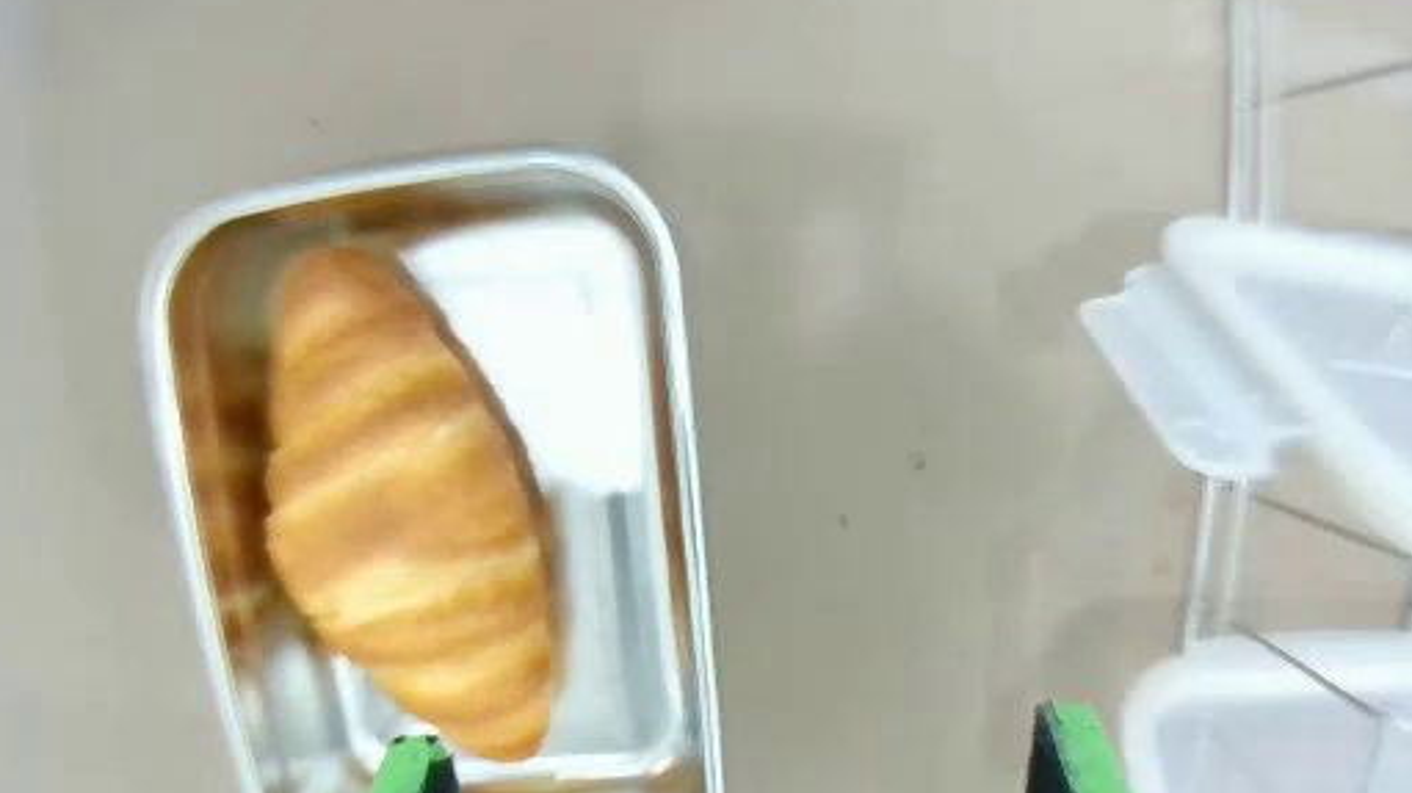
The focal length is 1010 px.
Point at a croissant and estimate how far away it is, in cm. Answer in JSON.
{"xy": [410, 553], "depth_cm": 23.3}
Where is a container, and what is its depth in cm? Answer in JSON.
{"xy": [545, 258], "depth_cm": 26.1}
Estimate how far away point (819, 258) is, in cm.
26.2
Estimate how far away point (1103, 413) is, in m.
0.27
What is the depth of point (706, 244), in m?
0.26
